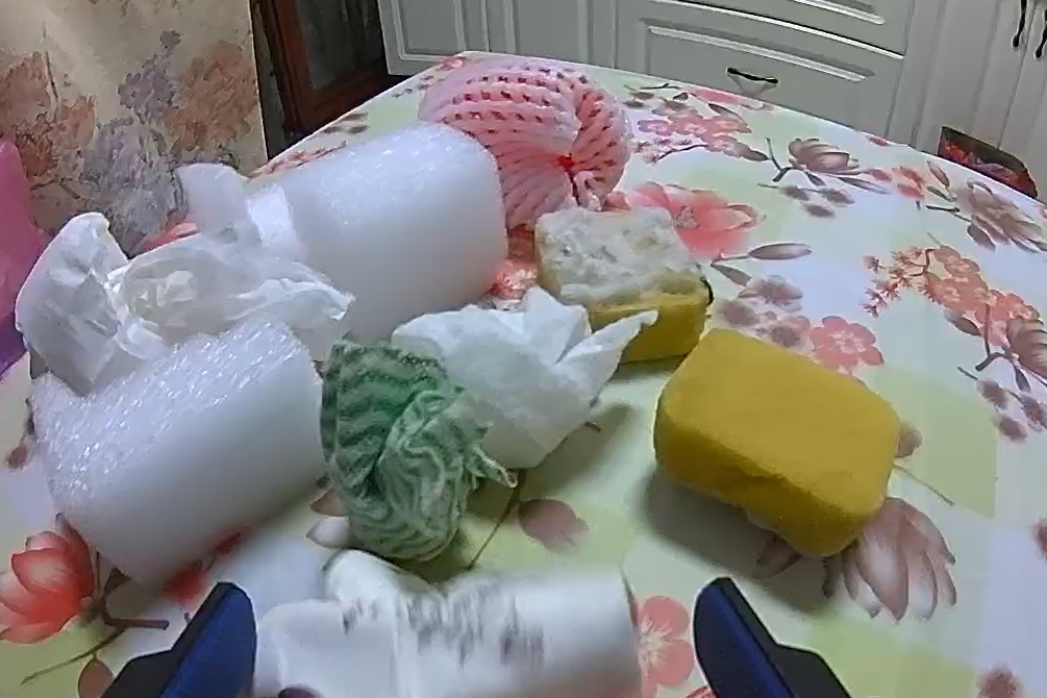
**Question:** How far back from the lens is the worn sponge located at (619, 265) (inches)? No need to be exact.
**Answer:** It's about 8 inches away.

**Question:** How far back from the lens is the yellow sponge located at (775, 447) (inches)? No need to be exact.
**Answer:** It's about 6 inches away.

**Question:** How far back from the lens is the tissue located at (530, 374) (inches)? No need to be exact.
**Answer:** It's about 7 inches away.

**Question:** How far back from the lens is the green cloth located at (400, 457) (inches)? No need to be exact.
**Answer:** It's about 5 inches away.

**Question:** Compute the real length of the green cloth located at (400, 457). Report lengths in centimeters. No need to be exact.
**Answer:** It's 5 centimeters long.

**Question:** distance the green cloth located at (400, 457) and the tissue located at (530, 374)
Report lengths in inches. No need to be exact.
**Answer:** Looks like 2 inches.

